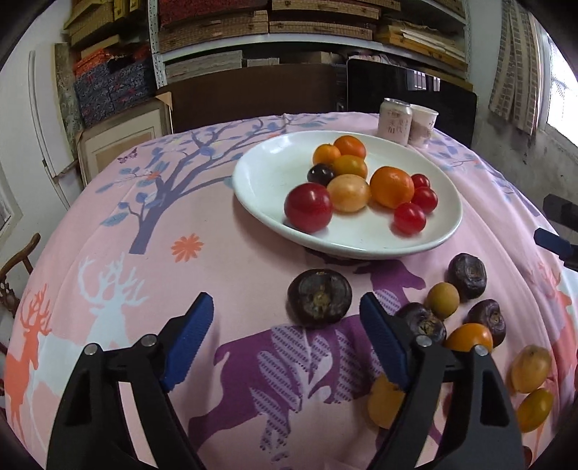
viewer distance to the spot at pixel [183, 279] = 16.8 centimeters.
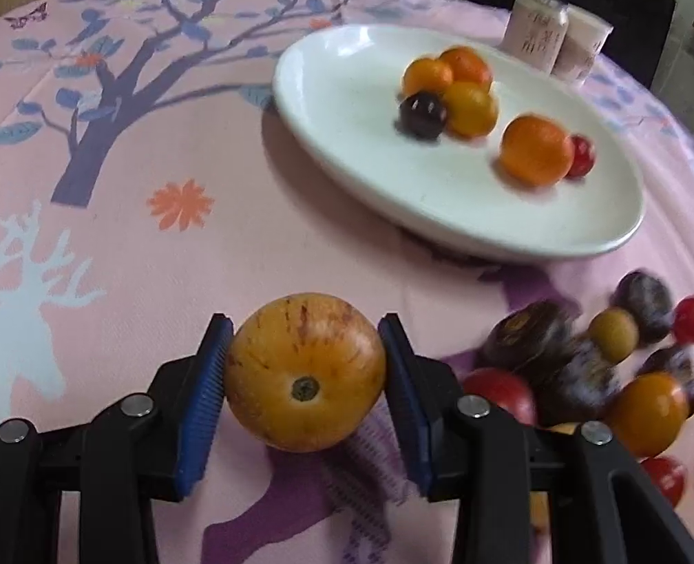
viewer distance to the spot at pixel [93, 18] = 31.1 centimeters.
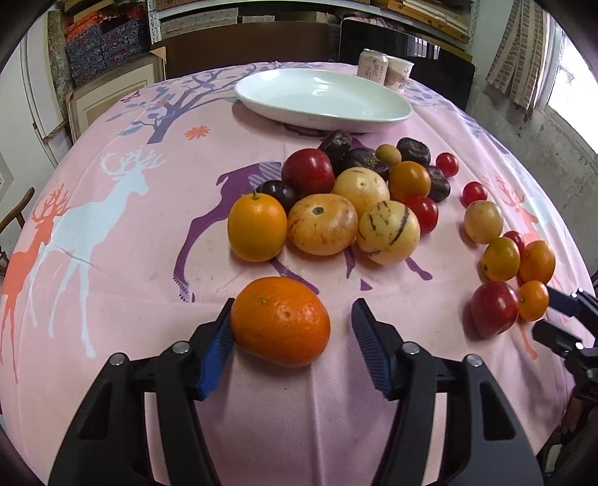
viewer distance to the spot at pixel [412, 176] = 16.3 centimeters.
